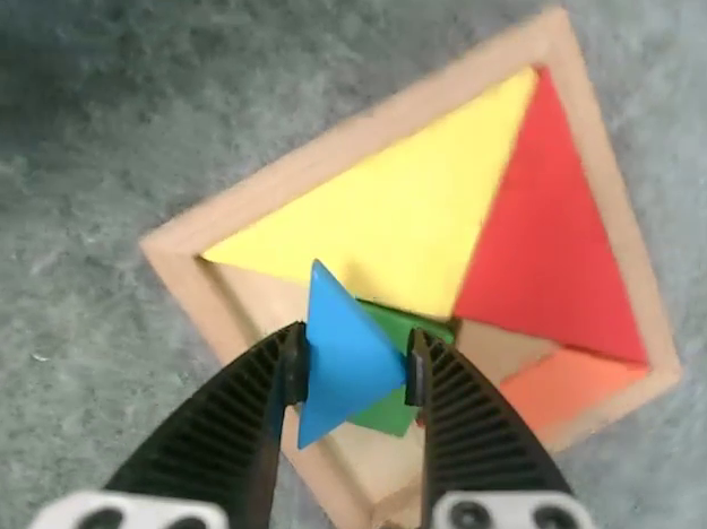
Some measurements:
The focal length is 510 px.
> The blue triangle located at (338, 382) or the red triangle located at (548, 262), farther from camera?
the red triangle
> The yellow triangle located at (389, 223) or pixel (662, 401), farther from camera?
pixel (662, 401)
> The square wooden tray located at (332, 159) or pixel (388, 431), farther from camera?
pixel (388, 431)
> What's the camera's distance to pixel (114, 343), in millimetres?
141 millimetres
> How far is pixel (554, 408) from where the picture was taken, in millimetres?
167 millimetres
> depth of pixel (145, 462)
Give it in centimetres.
8.2 centimetres
